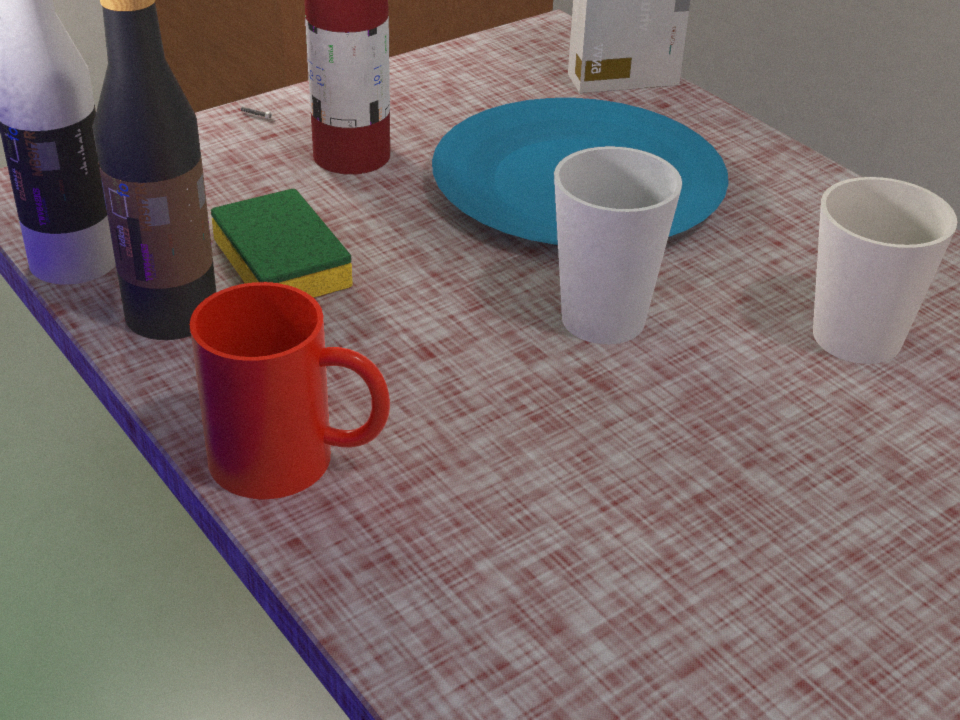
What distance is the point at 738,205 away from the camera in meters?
1.004

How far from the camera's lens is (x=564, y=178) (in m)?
0.838

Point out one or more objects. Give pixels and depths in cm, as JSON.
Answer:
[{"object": "sponge", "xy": [282, 243], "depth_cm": 89.9}, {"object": "cup", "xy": [872, 273], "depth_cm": 80.5}]

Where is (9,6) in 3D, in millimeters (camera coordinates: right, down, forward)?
(-278, -209, 796)

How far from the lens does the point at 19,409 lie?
6.196ft

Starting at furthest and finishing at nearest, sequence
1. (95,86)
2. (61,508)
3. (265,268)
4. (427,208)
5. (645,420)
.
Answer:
1. (95,86)
2. (61,508)
3. (427,208)
4. (265,268)
5. (645,420)

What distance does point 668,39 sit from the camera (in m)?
1.127

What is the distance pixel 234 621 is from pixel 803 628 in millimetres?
1036

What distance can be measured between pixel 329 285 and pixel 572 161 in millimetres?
182

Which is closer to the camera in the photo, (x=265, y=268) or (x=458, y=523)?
(x=458, y=523)

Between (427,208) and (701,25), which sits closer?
(427,208)

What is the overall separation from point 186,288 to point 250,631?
836 millimetres

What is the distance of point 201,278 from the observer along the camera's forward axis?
0.843 meters

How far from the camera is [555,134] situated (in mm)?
1070

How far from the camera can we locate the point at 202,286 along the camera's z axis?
847 millimetres

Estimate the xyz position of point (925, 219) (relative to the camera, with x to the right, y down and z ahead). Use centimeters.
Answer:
(27.9, -8.8, 84.3)

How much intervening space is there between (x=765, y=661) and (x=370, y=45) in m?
0.528

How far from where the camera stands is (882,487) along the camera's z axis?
0.766 metres
